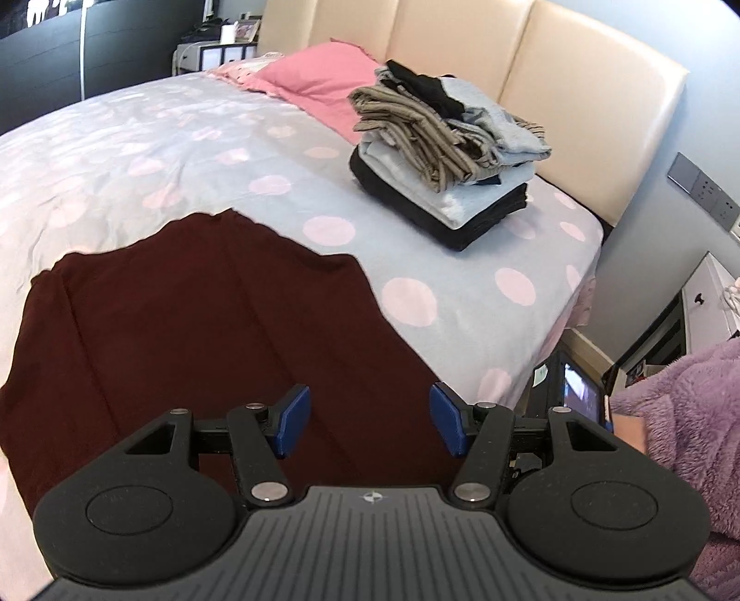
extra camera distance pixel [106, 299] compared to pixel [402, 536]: 23 centimeters
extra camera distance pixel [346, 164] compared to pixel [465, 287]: 18 centimeters
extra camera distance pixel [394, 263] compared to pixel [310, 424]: 17 centimeters
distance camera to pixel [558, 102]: 72 centimeters
